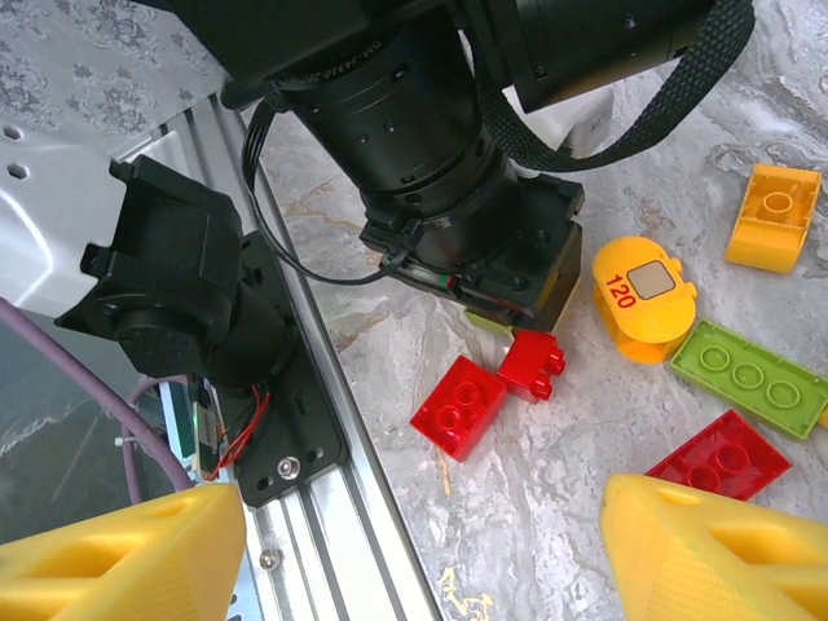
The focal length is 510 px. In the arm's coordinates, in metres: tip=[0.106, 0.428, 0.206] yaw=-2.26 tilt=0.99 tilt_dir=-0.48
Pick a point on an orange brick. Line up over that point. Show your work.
Orange brick: pixel (773, 217)
Going straight down, the gripper lands at: (535, 558)
Error right in the picture ≈ 0.148 m
Error up in the picture ≈ 0.157 m
Picture right, in the arm's axes = (cos(yaw), sin(yaw)) = (cos(-2.26), sin(-2.26)) = (-0.636, -0.772)
Picture up, in the arm's axes = (-sin(yaw), cos(yaw)) = (0.772, -0.636)
Move = error right × picture right + error up × picture up = 0.148 × (-0.636, -0.772) + 0.157 × (0.772, -0.636) = (0.027, -0.214) m
Goal = tip + move = (0.106, 0.428) + (0.027, -0.214) = (0.133, 0.214) m
Distance to move = √(0.027² + (-0.214)²) = 0.216 m
Lined up before moving (within 0.02 m)? 0.216 ≥ 0.02, so no
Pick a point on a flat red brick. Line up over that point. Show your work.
Flat red brick: pixel (717, 454)
Going straight down, the gripper lands at: (535, 558)
Error right in the picture ≈ 0.088 m
Error up in the picture ≈ 0.038 m
Picture right, in the arm's axes = (cos(yaw), sin(yaw)) = (cos(-2.26), sin(-2.26)) = (-0.636, -0.772)
Picture up, in the arm's axes = (-sin(yaw), cos(yaw)) = (0.772, -0.636)
Move = error right × picture right + error up × picture up = 0.088 × (-0.636, -0.772) + 0.038 × (0.772, -0.636) = (-0.027, -0.092) m
Goal = tip + move = (0.106, 0.428) + (-0.027, -0.092) = (0.079, 0.336) m
Distance to move = √((-0.027)² + (-0.092)²) = 0.096 m
Lined up before moving (within 0.02 m)? 0.096 ≥ 0.02, so no
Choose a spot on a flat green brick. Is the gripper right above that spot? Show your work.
Flat green brick: pixel (748, 378)
Going straight down, the gripper lands at: (535, 558)
Error right in the picture ≈ 0.114 m
Error up in the picture ≈ 0.074 m
Picture right, in the arm's axes = (cos(yaw), sin(yaw)) = (cos(-2.26), sin(-2.26)) = (-0.636, -0.772)
Picture up, in the arm's axes = (-sin(yaw), cos(yaw)) = (0.772, -0.636)
Move = error right × picture right + error up × picture up = 0.114 × (-0.636, -0.772) + 0.074 × (0.772, -0.636) = (-0.015, -0.135) m
Goal = tip + move = (0.106, 0.428) + (-0.015, -0.135) = (0.091, 0.293) m
Distance to move = √((-0.015)² + (-0.135)²) = 0.136 m
Lined up (within 0.02 m)? 0.136 ≥ 0.02, so no
